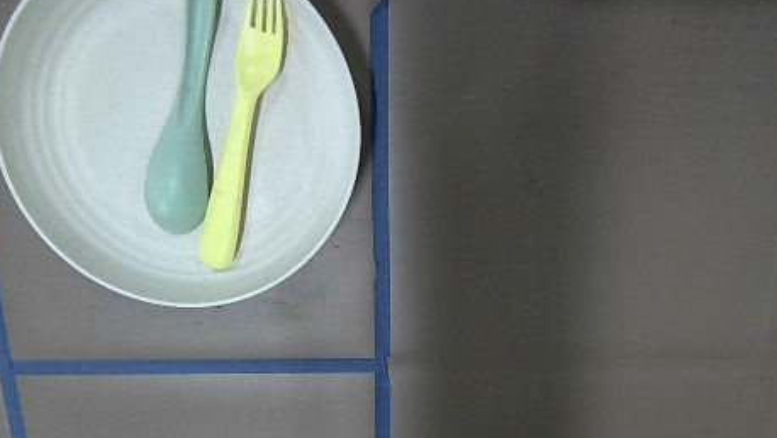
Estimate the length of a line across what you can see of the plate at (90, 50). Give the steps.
Physical size ≈ 20.3 cm
Opposite edges: (15, 199), (335, 39)
Apparent size = √((335 − 15)² + (199 − 39)²) = 358 px
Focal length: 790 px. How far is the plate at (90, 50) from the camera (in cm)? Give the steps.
Distance = focal length × physical size / apparent size = 790 × 20.3 / 358 = 44.8 cm
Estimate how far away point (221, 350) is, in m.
0.50
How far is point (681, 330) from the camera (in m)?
0.49
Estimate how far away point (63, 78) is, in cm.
44.5
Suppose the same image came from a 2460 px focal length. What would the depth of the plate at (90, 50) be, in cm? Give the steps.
Distance = focal length × physical size / apparent size = 2460 × 20.3 / 358 = 139.5 cm
